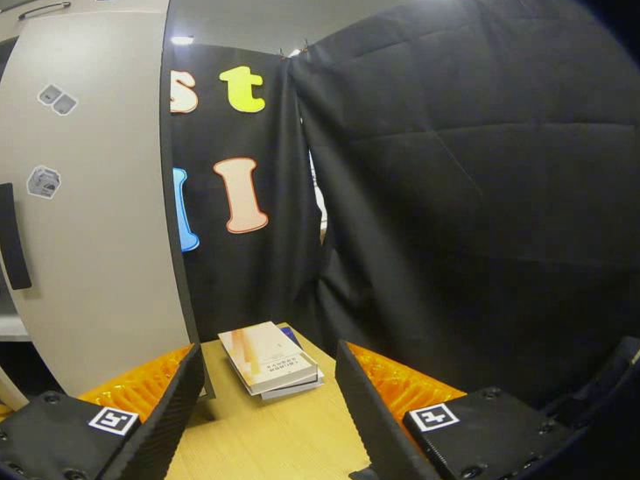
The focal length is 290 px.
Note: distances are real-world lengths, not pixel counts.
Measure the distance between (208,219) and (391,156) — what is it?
64.7 centimetres

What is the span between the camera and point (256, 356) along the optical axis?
63.7cm

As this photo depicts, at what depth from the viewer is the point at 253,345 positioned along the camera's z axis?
68.5cm

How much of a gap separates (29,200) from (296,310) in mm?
1083

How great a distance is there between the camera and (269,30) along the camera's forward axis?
102.4 cm

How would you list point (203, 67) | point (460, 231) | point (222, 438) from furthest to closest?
point (203, 67)
point (460, 231)
point (222, 438)

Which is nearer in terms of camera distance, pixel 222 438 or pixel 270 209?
pixel 222 438

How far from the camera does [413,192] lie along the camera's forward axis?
2.570 feet

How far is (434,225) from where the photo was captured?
0.76m

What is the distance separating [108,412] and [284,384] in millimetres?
638

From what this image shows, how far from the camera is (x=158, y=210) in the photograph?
1.071 ft

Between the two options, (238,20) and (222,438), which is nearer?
(222,438)

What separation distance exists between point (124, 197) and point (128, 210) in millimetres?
21

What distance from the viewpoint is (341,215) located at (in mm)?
1059

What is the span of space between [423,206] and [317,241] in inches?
20.84

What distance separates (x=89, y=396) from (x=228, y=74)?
4.031 ft

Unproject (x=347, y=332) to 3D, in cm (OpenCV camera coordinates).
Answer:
(12.8, 44.3, 112.6)

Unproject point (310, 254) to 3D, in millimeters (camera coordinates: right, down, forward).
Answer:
(-39, 69, 1166)

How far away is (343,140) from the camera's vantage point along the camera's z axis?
3.104 ft

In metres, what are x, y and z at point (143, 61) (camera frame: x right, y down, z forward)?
(-0.233, -0.289, 0.254)

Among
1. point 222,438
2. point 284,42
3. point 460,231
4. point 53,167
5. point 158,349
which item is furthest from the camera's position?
point 284,42

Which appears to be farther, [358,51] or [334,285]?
[334,285]

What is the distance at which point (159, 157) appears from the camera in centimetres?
31.3
